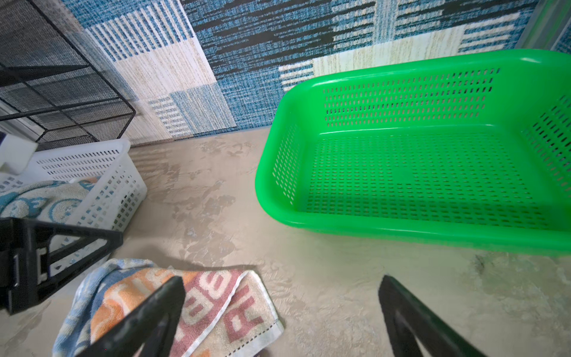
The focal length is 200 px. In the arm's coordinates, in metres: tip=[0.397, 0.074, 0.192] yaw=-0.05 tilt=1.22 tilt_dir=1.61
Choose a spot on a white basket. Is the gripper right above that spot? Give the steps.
White basket: pixel (106, 210)
Spot straight below the gripper: (320, 337)
Offset right in the picture ≈ -0.321 m
Offset up in the picture ≈ 0.160 m
Picture right, in the arm's axes = (cos(yaw), sin(yaw)) = (cos(-0.05), sin(-0.05)) = (0.999, -0.050)
Picture up, in the arm's axes = (-sin(yaw), cos(yaw)) = (0.050, 0.999)
Move = offset right × picture right + offset up × picture up = -0.321 × (0.999, -0.050) + 0.160 × (0.050, 0.999) = (-0.313, 0.176) m
Goal = tip + move = (0.397, 0.074) + (-0.313, 0.176) = (0.084, 0.250) m
Distance to move = √((-0.313)² + 0.176²) = 0.359 m
Lined up (within 0.02 m)? 0.359 ≥ 0.02, so no
